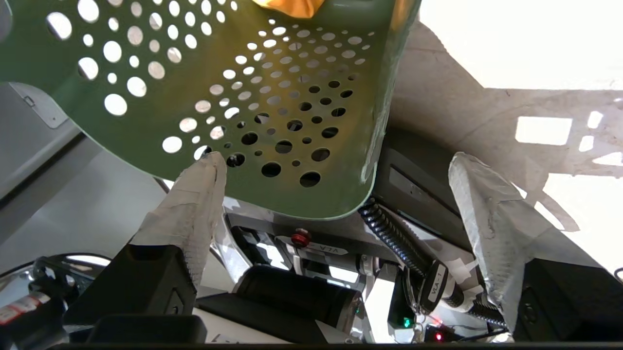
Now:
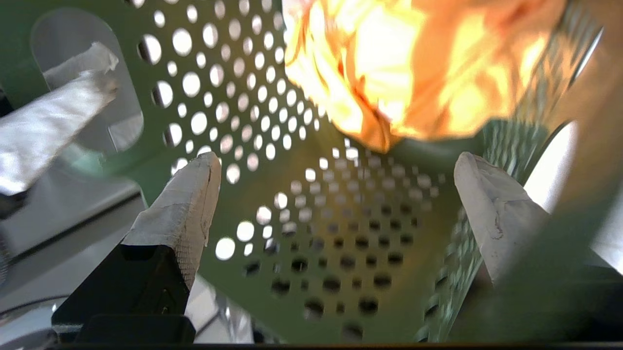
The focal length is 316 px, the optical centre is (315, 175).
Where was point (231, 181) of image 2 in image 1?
[157, 77]
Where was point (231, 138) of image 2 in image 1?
[142, 31]
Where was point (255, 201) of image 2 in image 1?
[190, 95]
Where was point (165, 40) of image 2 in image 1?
out of view
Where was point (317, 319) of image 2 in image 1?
[278, 181]
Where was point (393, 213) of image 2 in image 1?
[332, 79]
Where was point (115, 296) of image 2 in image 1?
on the gripper
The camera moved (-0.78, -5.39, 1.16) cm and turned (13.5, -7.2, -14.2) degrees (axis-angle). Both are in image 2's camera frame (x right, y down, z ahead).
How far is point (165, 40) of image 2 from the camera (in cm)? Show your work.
Same point in image 1: out of view, so can't triangulate
Estimated depth ≈ 24.2 cm
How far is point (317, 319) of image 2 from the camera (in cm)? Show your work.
Same point in image 1: (278, 181)
Lens distortion: small
Without the rotation = (278, 181) rotated by (-13.5, 7.2, 14.2) degrees = (307, 252)
Disparity in y = 252 − 319 = -67 px
Pixels from centre = 252 − 175 = 77 px
Depth = (focal length × move down − pixels from centre × move ahead) ÷ disparity = (316 × (-5.39) − 77 × 1.16) ÷ (-67) = (-1703.24 − 89.32) ÷ (-67) = -1792.56 ÷ (-67) = 26.8 cm
